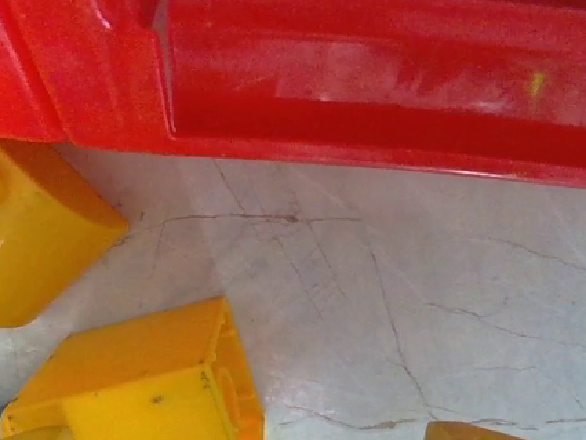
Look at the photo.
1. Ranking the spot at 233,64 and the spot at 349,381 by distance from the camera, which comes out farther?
The spot at 349,381
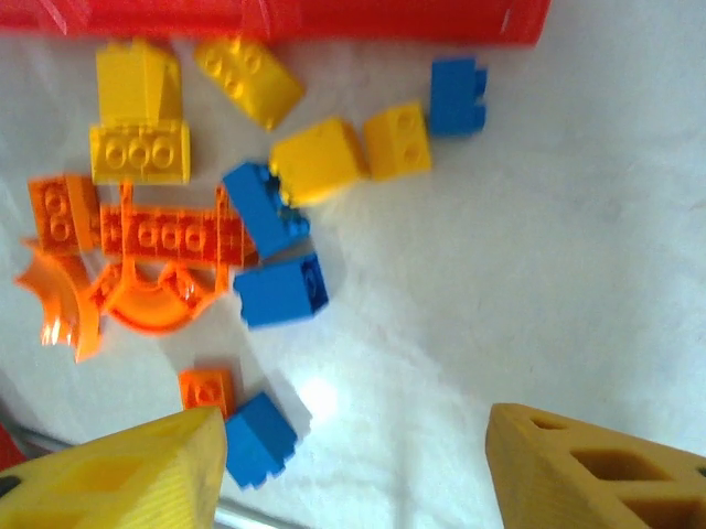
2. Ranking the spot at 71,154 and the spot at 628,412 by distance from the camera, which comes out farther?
The spot at 71,154
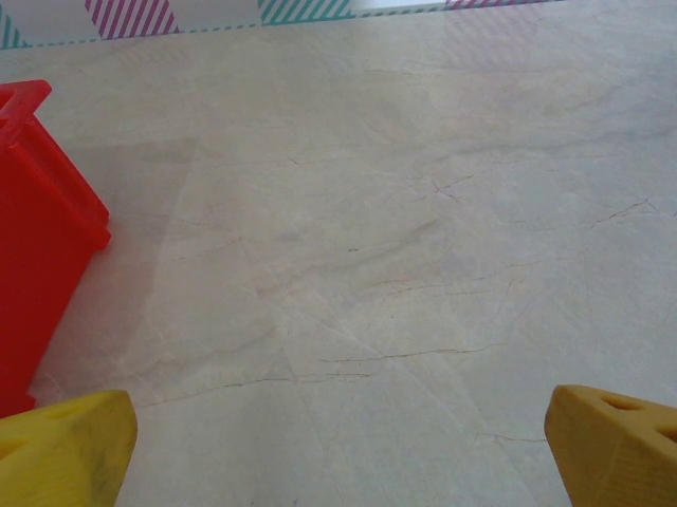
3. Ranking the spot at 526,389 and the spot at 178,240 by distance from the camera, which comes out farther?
The spot at 178,240
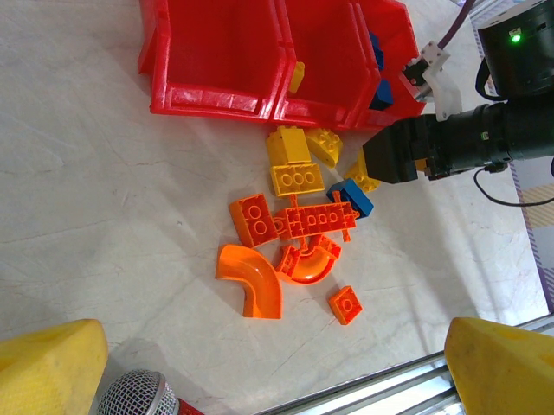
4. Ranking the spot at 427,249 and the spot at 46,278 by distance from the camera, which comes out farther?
The spot at 427,249
